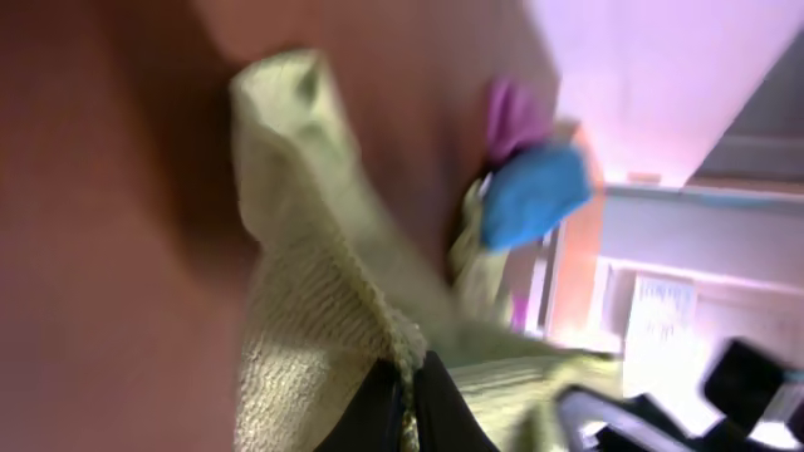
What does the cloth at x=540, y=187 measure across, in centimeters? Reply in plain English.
In reality, the cloth at x=540, y=187 is 9.9 centimeters wide.

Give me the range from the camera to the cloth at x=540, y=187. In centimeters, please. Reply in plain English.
The cloth at x=540, y=187 sits 50.7 centimeters from the camera.

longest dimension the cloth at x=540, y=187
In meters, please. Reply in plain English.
Lengthwise, the cloth at x=540, y=187 comes in at around 0.158 meters.

